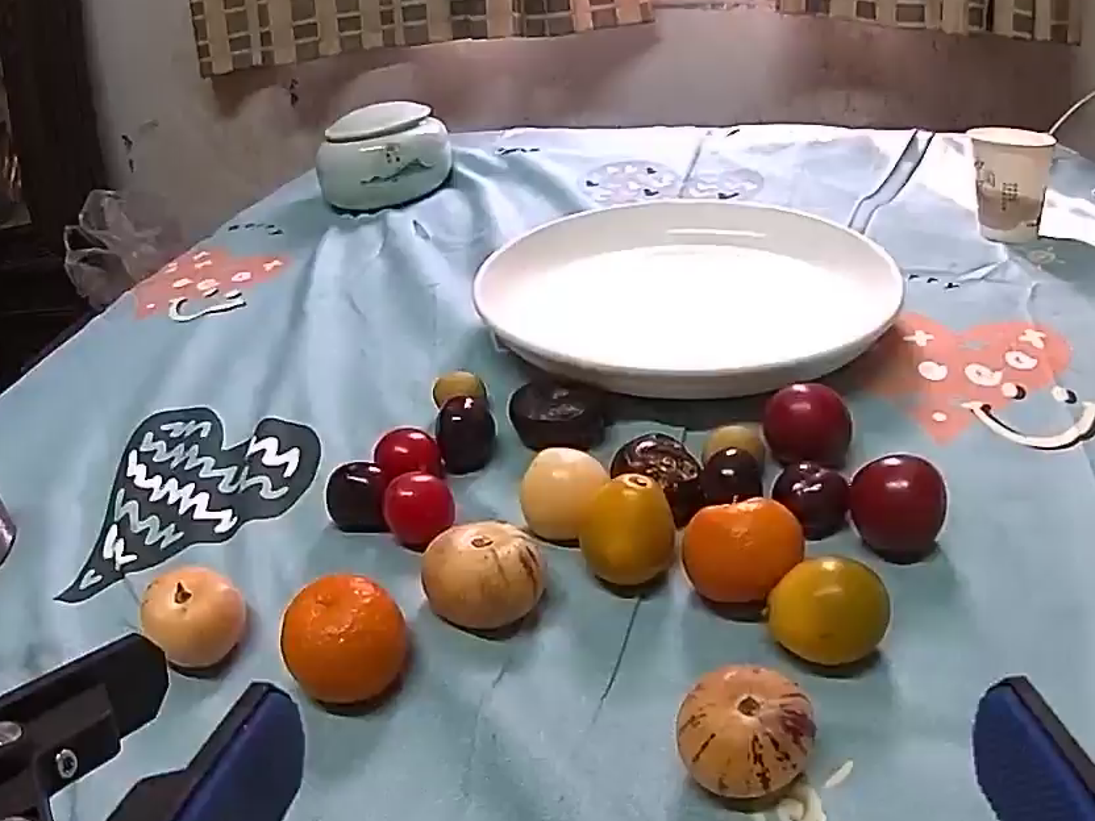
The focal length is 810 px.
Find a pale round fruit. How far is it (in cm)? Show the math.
Position in the image: (744, 724)
Edges: (677, 732), (815, 732)
Apparent span = 815 - 677 = 138 px
True span: about 4.1 cm
Depth = focal length * true span / apparent span = 810 * 4.1 / 138 = 24.1 cm
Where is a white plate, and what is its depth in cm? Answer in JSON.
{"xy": [670, 301], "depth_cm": 50.8}
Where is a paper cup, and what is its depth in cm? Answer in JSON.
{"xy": [1015, 159], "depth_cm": 54.1}
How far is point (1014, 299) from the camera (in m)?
0.491
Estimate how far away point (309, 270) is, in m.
0.605
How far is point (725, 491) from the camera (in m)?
0.331
